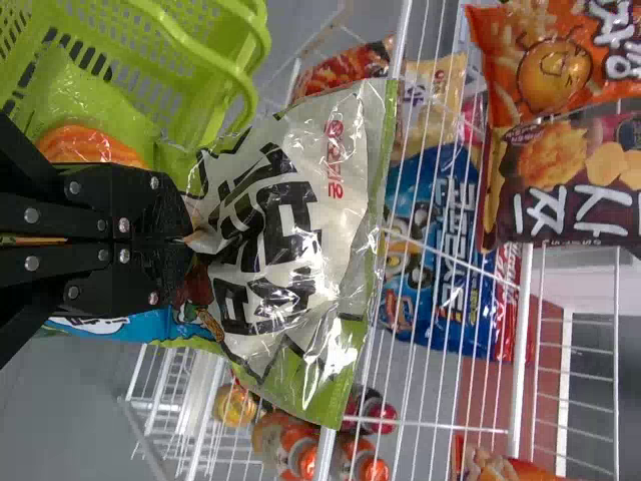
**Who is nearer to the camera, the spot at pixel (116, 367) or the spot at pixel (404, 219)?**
spot at pixel (404, 219)

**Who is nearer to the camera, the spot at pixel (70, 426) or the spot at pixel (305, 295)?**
spot at pixel (305, 295)

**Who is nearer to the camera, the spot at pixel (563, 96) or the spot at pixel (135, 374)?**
spot at pixel (563, 96)

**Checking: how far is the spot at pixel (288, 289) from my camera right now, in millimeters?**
159

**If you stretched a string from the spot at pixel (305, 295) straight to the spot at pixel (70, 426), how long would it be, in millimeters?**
1218

